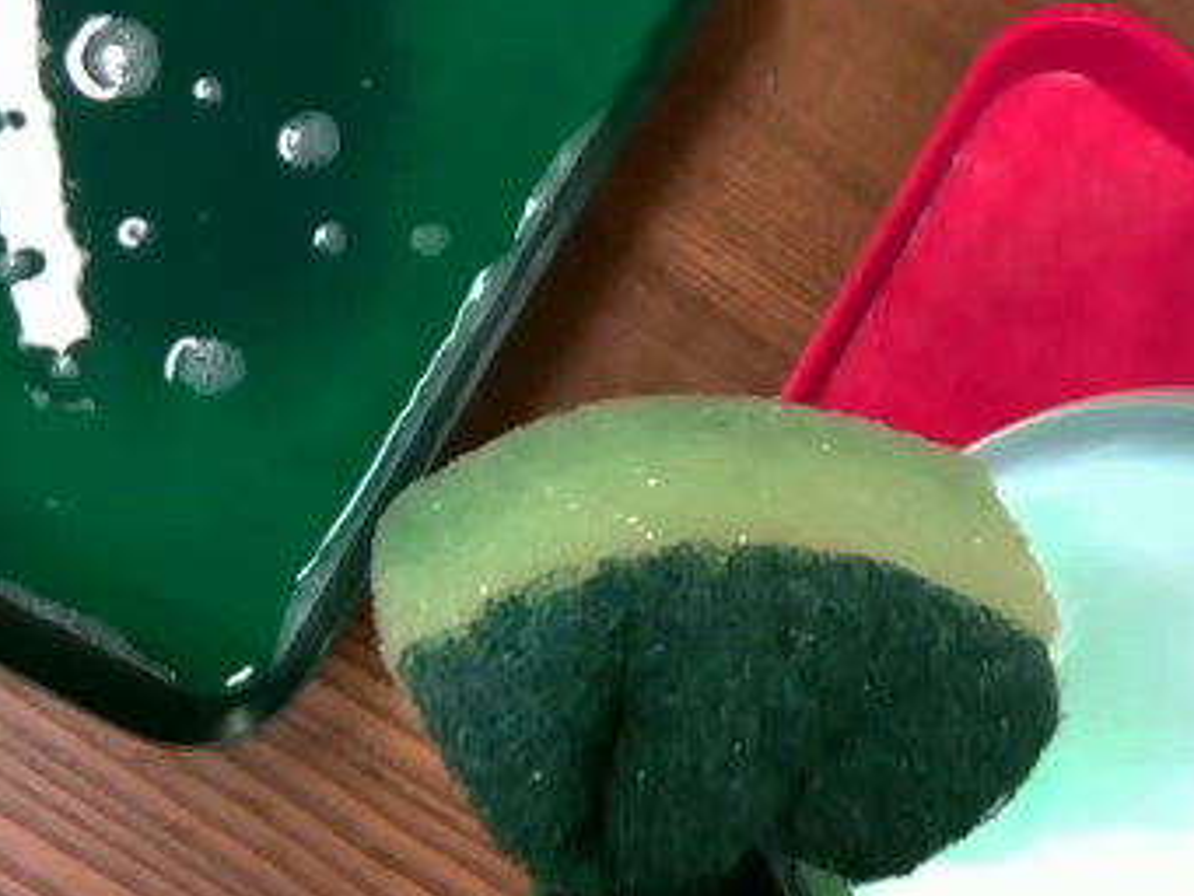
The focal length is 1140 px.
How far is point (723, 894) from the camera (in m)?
0.082
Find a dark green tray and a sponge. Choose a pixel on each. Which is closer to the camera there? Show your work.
Dark green tray: pixel (82, 166), depth ≈ 27.0 cm
Sponge: pixel (712, 600), depth ≈ 7.5 cm
Depths: 7.5 < 27.0
Closer to the camera: sponge
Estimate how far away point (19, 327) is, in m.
0.265
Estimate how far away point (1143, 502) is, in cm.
28.3
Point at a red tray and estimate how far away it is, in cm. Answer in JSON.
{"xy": [1108, 239], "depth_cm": 34.0}
